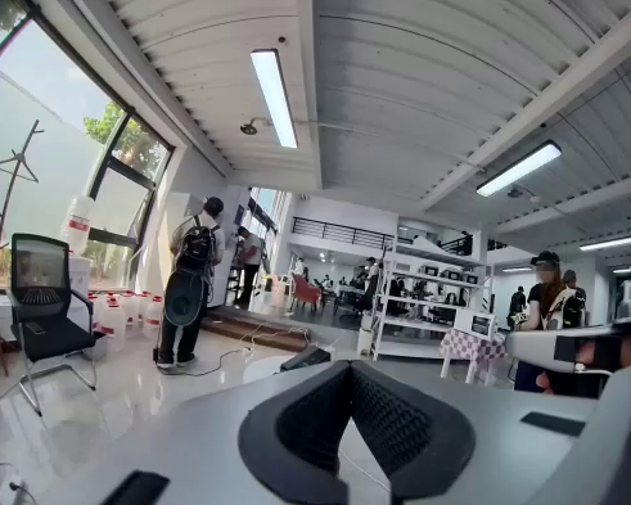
Measured from the camera, the telephone at [307, 356] is 81 centimeters away.
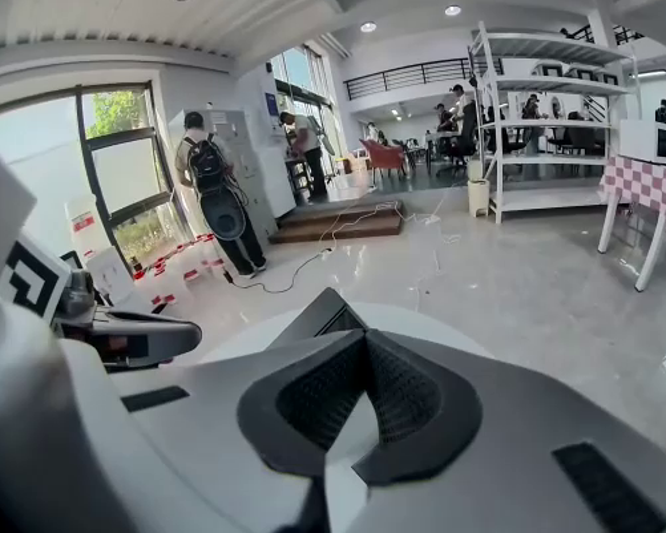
Measured from the camera, the spot at pixel [197, 277] is 212 centimeters away.
